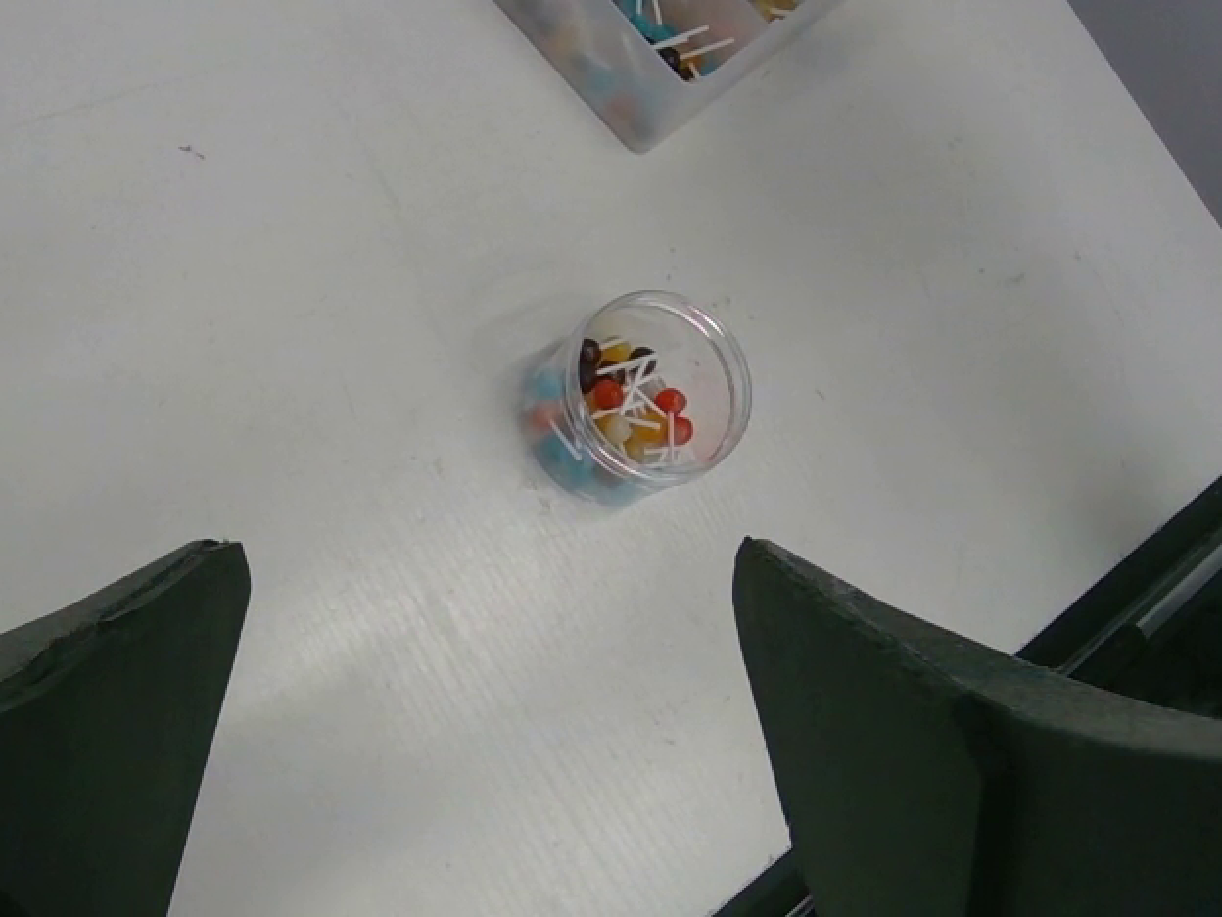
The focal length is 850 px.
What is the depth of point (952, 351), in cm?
48.4
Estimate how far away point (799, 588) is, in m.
0.118
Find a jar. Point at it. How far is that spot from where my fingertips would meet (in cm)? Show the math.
Where the fingertips would meet: at (485, 561), depth: about 14.9 cm
Jar: at (641, 398), depth: about 36.8 cm
Ahead = object depth - fingertip depth = 36.8 - 14.9 = 21.9 cm
Right of the fingertips: about 6.5 cm
Down from the fingertips: about -4.3 cm
Straight-line distance = sqrt(ahead^2 + right^2 + down^2) = sqrt(21.9^2 + 6.5^2 + (-4.3)^2) = 23.2 cm
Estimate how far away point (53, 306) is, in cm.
35.3
